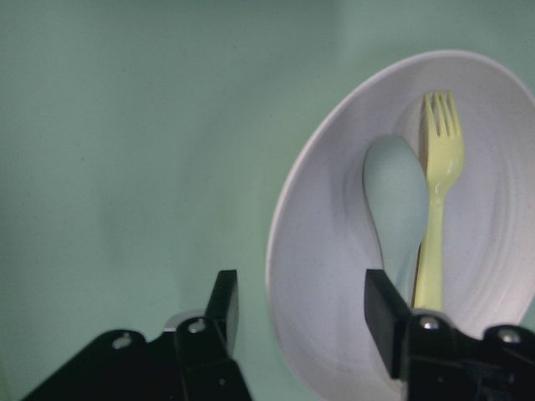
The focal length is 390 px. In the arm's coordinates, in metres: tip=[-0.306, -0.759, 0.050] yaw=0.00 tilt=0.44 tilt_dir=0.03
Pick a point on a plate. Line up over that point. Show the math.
Plate: pixel (323, 246)
Spot straight below the gripper: (274, 271)
Gap right in the picture: about 0.031 m
Gap up in the picture: about 0.006 m
Picture right, in the arm's axes = (cos(yaw), sin(yaw)) = (cos(0.00), sin(0.00)) = (1.000, 0.000)
Picture up, in the arm's axes = (-sin(yaw), cos(yaw)) = (0.000, 1.000)
Move = gap right * picture right + gap up * picture up = 0.031 * (1.000, 0.000) + 0.006 * (0.000, 1.000) = (0.031, 0.006) m
New position = tip + move = (-0.306, -0.759) + (0.031, 0.006) = (-0.275, -0.753) m
Length of the move = sqrt(0.031^2 + 0.006^2) = 0.032 m
Already lined up (within 0.02 m)? 0.032 >= 0.02, so no
